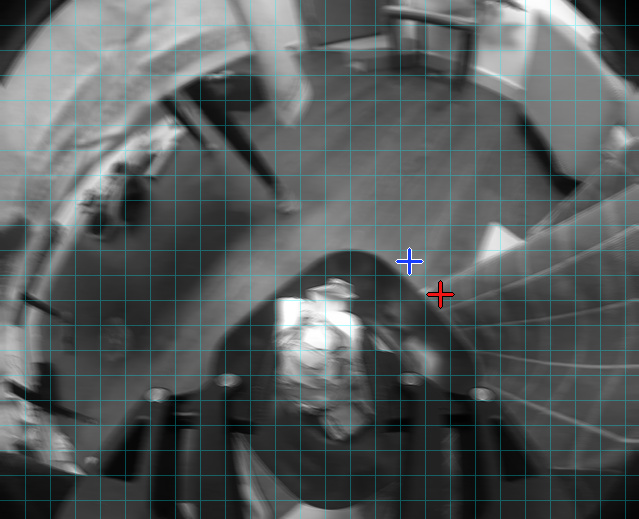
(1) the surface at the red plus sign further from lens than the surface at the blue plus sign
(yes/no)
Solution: no
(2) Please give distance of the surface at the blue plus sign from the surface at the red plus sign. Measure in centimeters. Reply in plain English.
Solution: Straight-line distance, the surface at the blue plus sign to the surface at the red plus sign: 28.6 centimeters.
